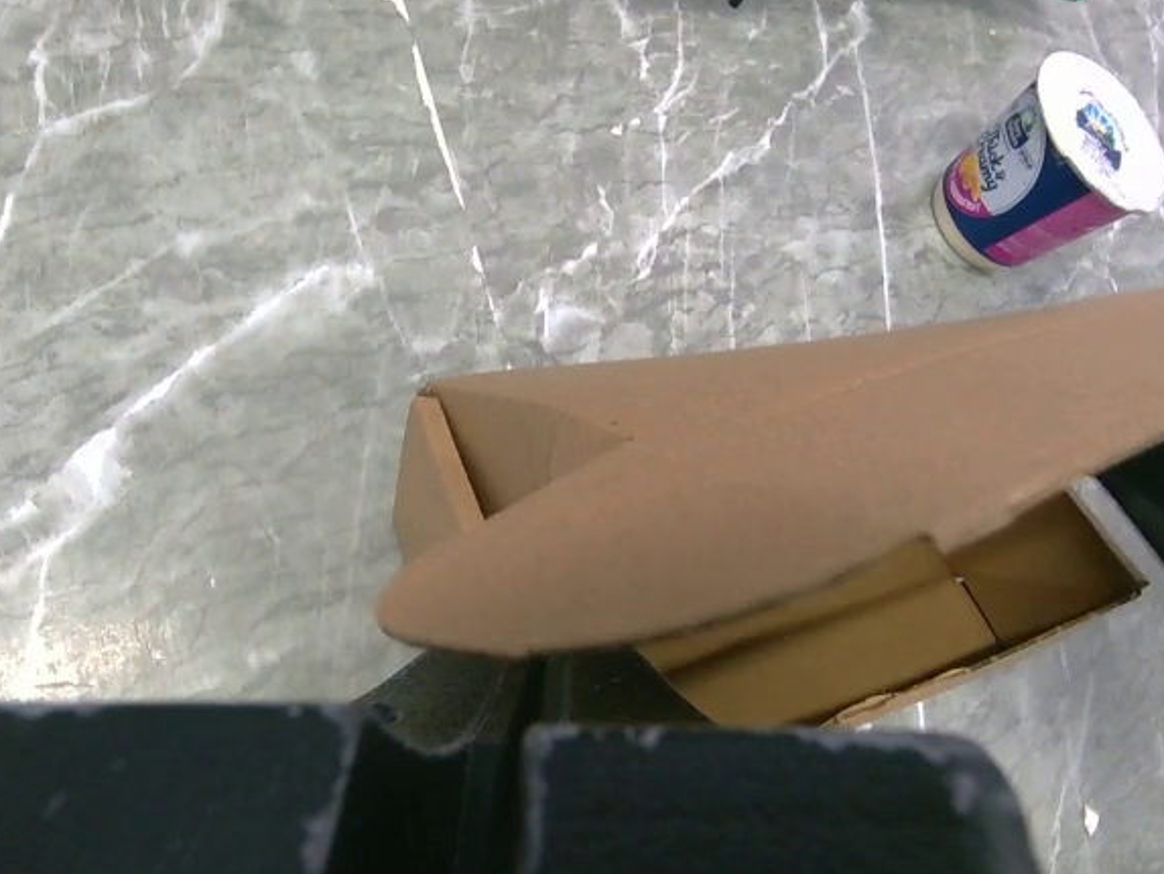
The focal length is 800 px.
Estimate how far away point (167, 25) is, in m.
0.23
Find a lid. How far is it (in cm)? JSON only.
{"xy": [1102, 129], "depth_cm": 31.2}
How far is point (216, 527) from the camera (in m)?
0.20
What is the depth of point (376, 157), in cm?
24.7
